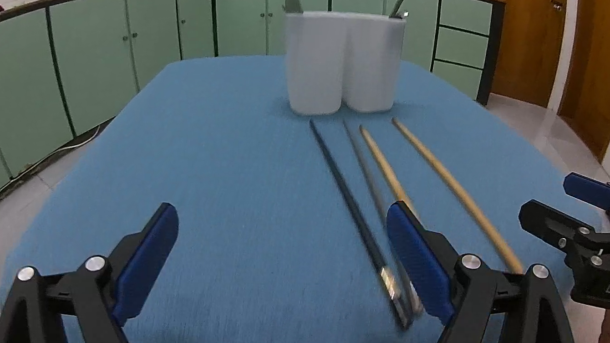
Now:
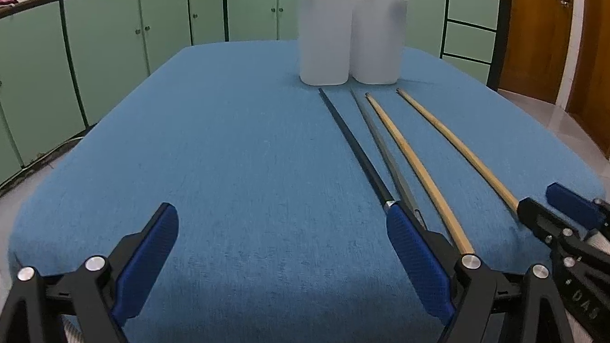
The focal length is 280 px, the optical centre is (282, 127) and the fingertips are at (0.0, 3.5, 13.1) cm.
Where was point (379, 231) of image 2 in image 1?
[366, 278]
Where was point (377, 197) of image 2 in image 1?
[366, 250]
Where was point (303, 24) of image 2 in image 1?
[293, 48]
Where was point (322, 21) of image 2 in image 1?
[314, 45]
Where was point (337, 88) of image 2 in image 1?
[329, 118]
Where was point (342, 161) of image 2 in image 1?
[332, 204]
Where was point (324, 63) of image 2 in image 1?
[315, 91]
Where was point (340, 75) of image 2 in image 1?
[332, 104]
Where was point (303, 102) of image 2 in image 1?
[292, 133]
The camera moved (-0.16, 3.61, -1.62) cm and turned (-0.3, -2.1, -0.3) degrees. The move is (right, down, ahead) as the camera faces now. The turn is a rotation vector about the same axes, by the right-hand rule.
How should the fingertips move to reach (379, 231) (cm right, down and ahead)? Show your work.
Same point in image 1: (366, 278)
Lens distortion: too large to triangulate
Estimated depth ~ 15.0 cm
Right of the camera ~ 5.7 cm
Down from the camera ~ 6.1 cm
Offset = (right, down, depth) - fingertips = (5.7, 6.1, 15.0) - (0.0, 3.5, 13.1) = (5.7, 2.6, 1.9) cm
Between the fingers? no
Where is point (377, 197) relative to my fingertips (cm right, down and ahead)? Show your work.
Same point in image 1: (366, 250)
Lens distortion: too large to triangulate
Estimated depth ~ 17.6 cm
Right of the camera ~ 6.4 cm
Down from the camera ~ 4.7 cm
Offset = (right, down, depth) - fingertips = (6.4, 4.7, 17.6) - (0.0, 3.5, 13.1) = (6.4, 1.2, 4.5) cm
Between the fingers? no
